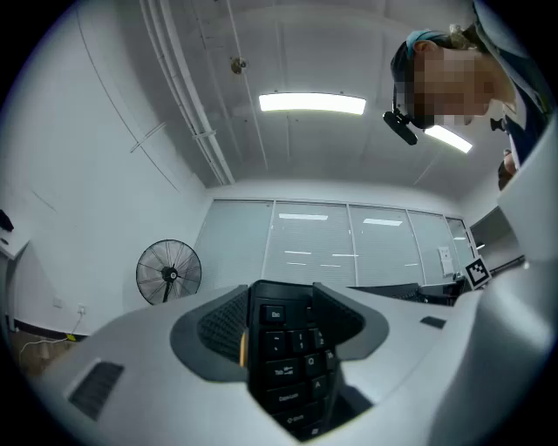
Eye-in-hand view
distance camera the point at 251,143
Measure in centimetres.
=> 178.9
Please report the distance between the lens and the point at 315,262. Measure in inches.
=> 39.7
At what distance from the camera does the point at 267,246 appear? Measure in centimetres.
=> 116.1
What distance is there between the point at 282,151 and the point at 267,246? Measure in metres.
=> 1.531
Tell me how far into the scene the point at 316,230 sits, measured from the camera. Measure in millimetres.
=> 1136
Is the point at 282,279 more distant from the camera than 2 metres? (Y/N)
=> N
